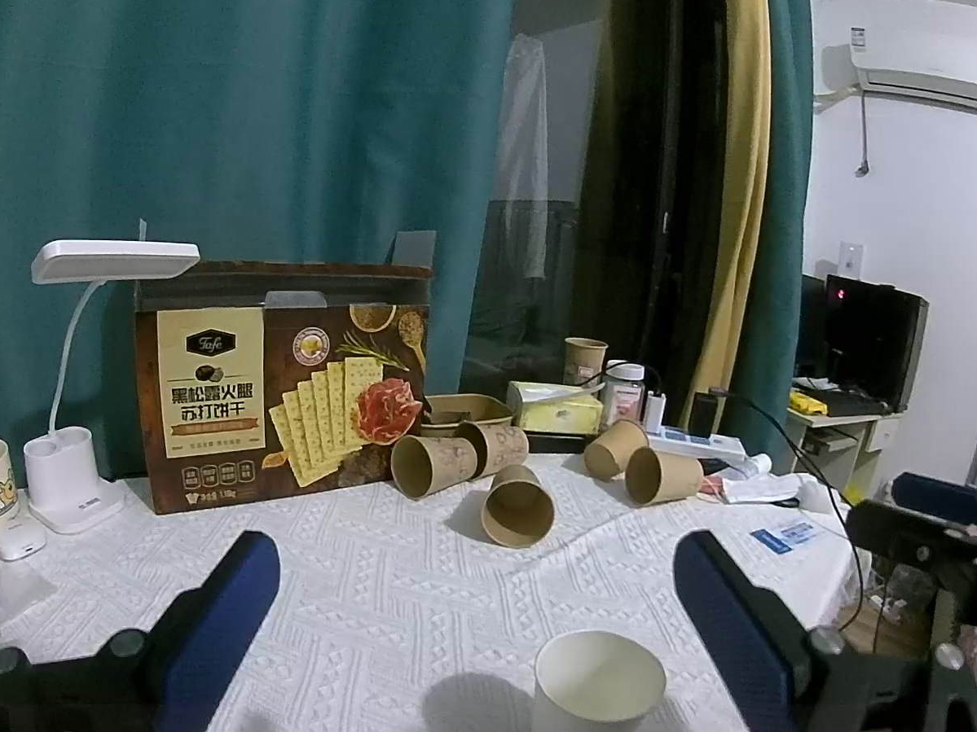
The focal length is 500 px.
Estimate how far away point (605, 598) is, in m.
0.422
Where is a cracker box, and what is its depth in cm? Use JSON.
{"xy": [285, 392], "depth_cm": 50.6}
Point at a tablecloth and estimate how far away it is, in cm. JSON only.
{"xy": [399, 572], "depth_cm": 44.0}
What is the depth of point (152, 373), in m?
0.417
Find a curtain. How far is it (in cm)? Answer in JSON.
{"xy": [195, 83], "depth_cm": 42.8}
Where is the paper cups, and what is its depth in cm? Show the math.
Position in the image: (517, 506)
Edges: (492, 482), (540, 541)
Apparent size = √((540 − 492)² + (541 − 482)²) = 76 px
Actual size ≈ 8.0 cm
Depth = focal length × actual size / apparent size = 500 × 8.0 / 76 = 52.6 cm
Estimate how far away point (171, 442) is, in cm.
44.4
